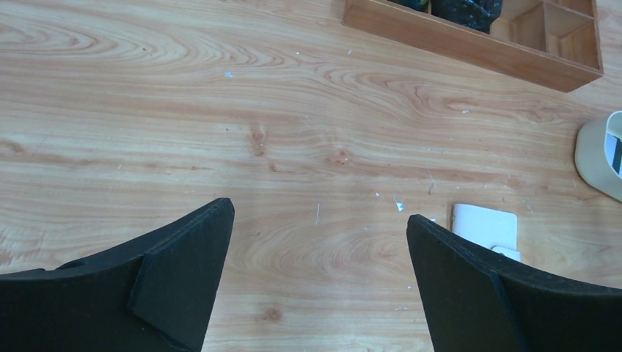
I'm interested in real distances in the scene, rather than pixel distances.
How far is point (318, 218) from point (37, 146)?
0.870ft

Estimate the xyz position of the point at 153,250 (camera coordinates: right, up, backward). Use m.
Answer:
(-0.050, -0.022, -0.096)

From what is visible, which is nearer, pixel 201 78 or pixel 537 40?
pixel 201 78

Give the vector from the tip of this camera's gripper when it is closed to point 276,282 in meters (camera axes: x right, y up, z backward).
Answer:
(-0.037, -0.080, -0.151)

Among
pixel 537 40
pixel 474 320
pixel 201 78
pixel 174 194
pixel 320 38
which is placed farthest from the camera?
pixel 537 40

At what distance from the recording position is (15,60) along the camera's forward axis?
292mm

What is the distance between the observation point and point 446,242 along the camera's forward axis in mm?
108

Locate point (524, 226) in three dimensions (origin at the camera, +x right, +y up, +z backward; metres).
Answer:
(0.254, -0.057, -0.383)

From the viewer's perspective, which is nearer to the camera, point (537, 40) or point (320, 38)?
point (320, 38)

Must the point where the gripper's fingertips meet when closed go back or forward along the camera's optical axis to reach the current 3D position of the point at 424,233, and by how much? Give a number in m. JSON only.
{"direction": "back", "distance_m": 0.022}

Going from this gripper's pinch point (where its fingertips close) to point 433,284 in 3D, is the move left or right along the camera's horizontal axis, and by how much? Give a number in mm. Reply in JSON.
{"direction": "right", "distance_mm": 44}

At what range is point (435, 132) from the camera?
383 mm

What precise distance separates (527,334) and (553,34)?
0.55 metres

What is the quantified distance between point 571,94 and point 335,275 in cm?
43.8

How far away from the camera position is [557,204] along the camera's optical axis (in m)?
0.40

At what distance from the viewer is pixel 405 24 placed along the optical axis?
370 millimetres

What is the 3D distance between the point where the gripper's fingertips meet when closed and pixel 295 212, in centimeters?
17.3

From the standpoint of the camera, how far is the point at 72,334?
6.4 centimetres

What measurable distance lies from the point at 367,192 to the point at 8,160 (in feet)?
1.09

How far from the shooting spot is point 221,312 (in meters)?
0.28

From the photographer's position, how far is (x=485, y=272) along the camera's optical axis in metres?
0.08

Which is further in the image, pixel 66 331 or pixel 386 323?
pixel 386 323

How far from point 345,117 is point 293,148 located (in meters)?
0.07

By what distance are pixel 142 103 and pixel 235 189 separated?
125 millimetres

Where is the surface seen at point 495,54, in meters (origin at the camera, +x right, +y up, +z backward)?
(0.226, 0.158, -0.397)

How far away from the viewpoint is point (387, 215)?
344 mm

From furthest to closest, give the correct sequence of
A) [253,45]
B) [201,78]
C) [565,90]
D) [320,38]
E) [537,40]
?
[565,90], [537,40], [320,38], [253,45], [201,78]
